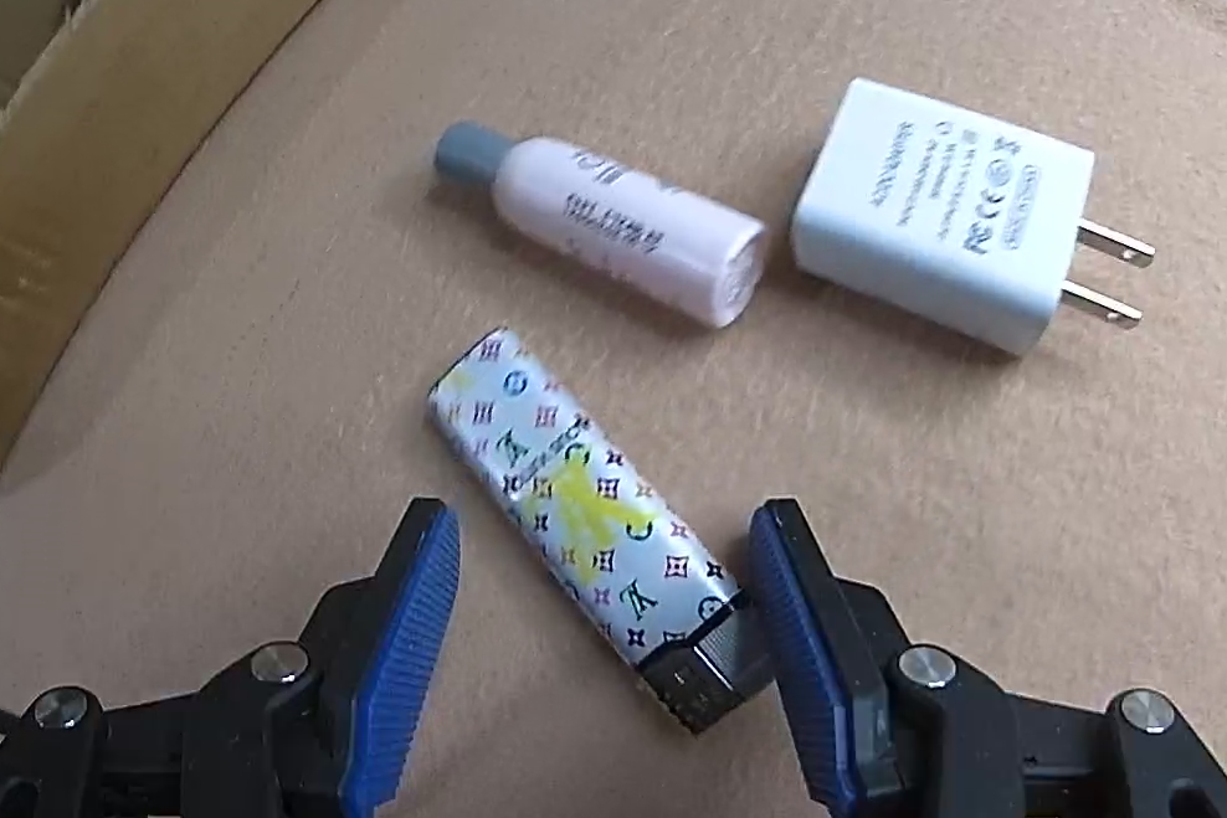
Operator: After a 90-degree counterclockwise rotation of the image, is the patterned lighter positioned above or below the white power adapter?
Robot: below
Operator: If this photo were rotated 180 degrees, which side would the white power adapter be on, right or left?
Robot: left
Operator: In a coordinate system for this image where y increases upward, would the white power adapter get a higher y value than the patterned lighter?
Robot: yes
